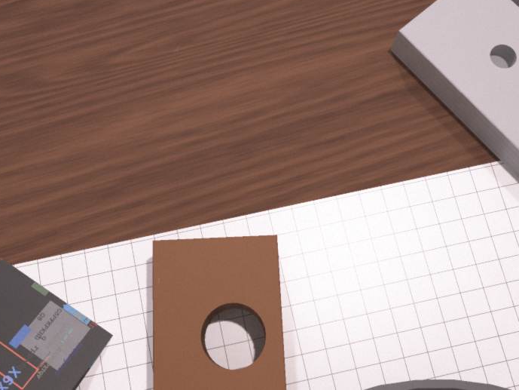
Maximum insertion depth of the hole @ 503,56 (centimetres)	1.1 cm
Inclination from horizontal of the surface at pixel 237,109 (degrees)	0 deg
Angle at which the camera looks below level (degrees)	75 deg
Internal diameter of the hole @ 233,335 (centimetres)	2.9 cm
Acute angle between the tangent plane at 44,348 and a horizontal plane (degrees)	14 deg
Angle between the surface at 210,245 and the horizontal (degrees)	0 deg
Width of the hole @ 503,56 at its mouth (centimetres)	1.3 cm
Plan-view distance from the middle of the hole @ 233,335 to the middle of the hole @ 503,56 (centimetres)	19.5 cm
